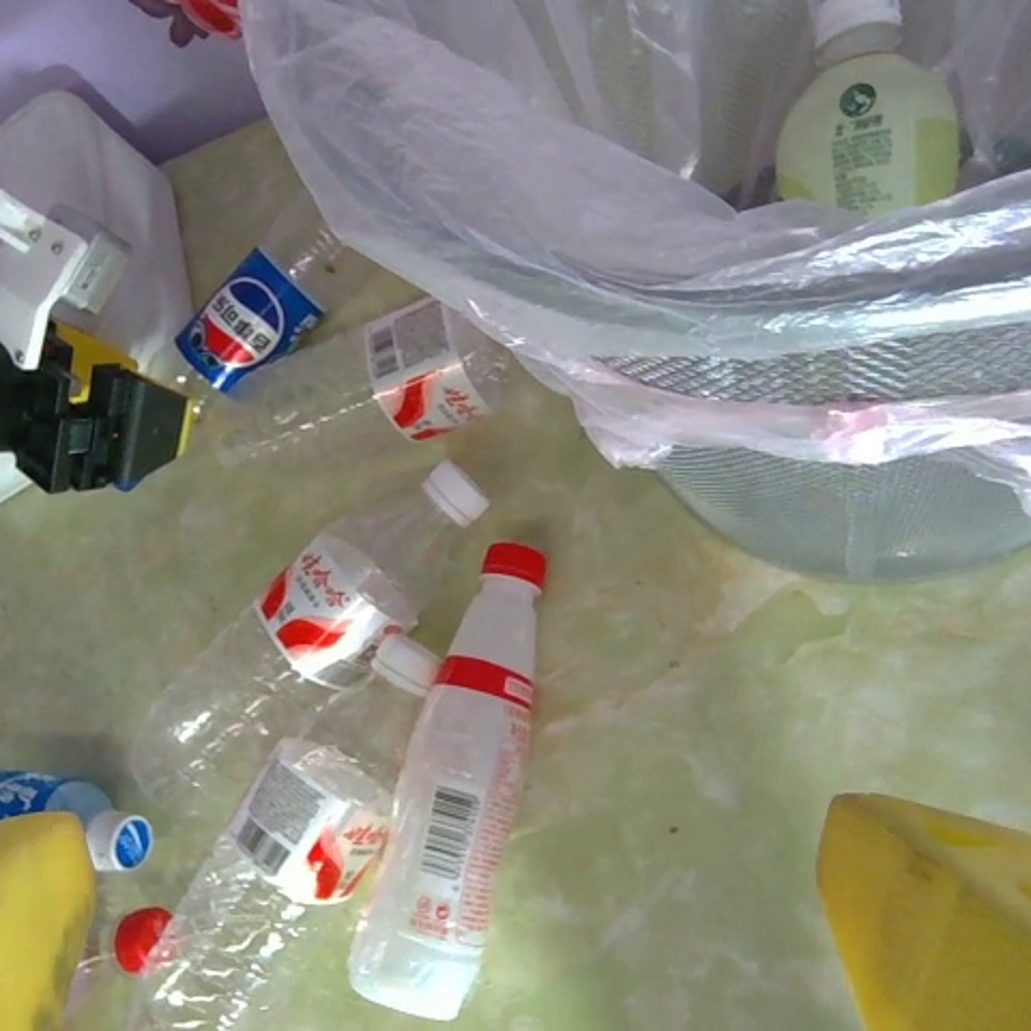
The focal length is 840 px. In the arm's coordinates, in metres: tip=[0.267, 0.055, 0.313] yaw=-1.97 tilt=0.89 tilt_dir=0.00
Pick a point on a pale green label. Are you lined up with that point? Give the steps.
Pale green label: at (862, 108)
Going straight down, the gripper lands at: (773, 832)
Gap right in the picture ~ 0.083 m
Gap up in the picture ~ 0.244 m
Picture right, in the arm's axes = (cos(yaw), sin(yaw)) = (cos(-1.97), sin(-1.97)) = (-0.389, -0.921)
Picture up, in the arm's axes = (-sin(yaw), cos(yaw)) = (0.921, -0.389)
Move = gap right * picture right + gap up * picture up = 0.083 * (-0.389, -0.921) + 0.244 * (0.921, -0.389) = (0.192, -0.171) m
Goal = tip + move = (0.267, 0.055) + (0.192, -0.171) = (0.459, -0.116) m
Length of the move = sqrt(0.192**2 + (-0.171)**2) = 0.257 m
Lined up (within 0.02 m)? 0.257 >= 0.02, so no
